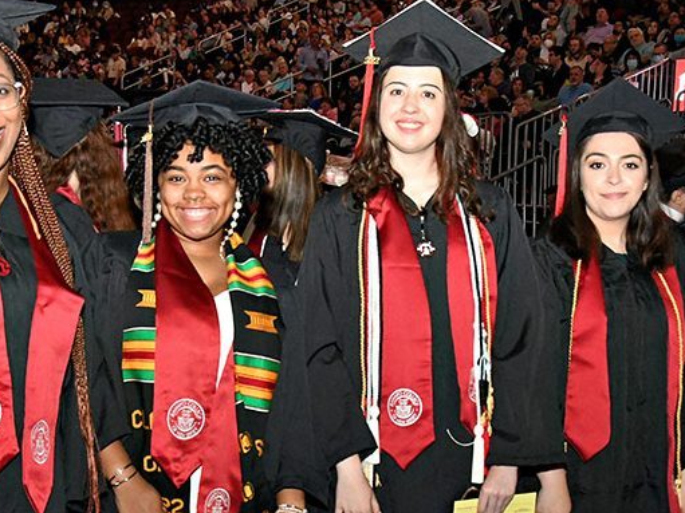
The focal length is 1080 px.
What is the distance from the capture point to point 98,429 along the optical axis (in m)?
3.15

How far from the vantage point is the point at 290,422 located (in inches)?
131

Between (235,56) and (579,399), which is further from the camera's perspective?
(235,56)

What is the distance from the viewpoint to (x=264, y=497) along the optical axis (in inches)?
132

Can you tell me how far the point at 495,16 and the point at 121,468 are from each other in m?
15.4

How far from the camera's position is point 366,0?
21.1 metres

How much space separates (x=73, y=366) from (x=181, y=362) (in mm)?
377

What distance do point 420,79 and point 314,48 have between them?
16787 mm

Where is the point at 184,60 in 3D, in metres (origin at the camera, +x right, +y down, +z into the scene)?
(-3.50, -4.33, 23.82)

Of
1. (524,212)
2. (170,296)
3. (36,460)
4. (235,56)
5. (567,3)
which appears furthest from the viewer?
(235,56)

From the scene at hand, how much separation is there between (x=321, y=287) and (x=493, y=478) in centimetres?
81

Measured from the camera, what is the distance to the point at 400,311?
3.38 m

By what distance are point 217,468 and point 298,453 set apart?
0.25 metres

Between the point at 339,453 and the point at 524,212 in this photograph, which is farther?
the point at 524,212

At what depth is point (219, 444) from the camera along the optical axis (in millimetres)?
3255

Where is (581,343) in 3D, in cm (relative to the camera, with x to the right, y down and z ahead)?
(84, 31, 379)

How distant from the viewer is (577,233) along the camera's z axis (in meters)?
3.92

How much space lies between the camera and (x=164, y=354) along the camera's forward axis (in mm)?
3246

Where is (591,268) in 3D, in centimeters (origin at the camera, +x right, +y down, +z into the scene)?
(89, 4, 385)

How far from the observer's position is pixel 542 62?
49.3 ft

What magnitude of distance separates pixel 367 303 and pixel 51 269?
1005mm

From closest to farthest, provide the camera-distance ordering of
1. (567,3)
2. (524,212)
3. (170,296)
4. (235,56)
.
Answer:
(170,296)
(524,212)
(567,3)
(235,56)

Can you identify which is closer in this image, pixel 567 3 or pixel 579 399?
pixel 579 399
